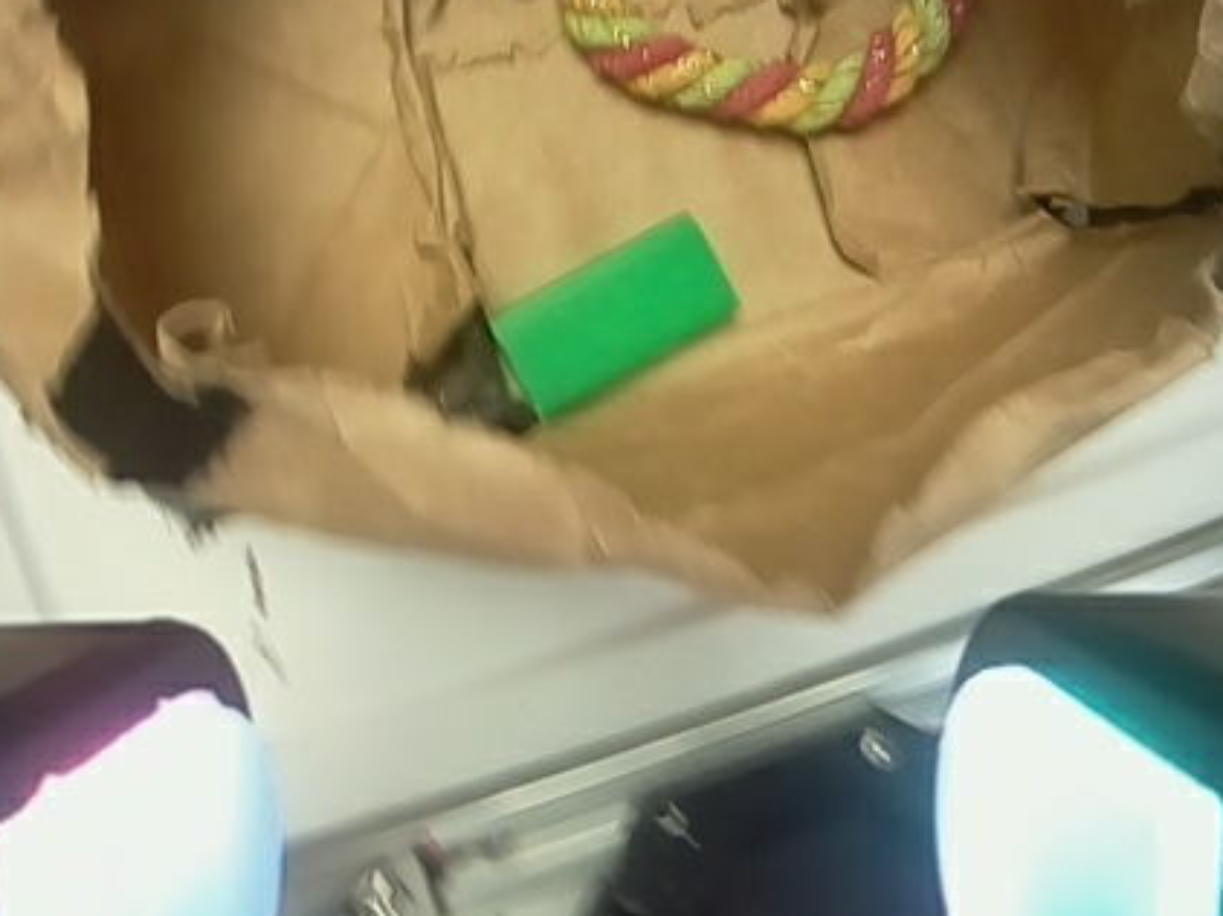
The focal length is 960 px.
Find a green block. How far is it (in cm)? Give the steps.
Pixel: (607, 320)
Edge pixels: (513, 372), (717, 263)
Size in the image = √((717 - 513)² + (372 - 263)²) = 231 px
Physical size ≈ 6.1 cm
Distance = focal length · physical size / size in the image = 960 · 6.1 / 231 = 25.4 cm
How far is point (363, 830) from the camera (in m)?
0.266
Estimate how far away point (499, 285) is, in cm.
26.2
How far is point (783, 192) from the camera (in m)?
0.267
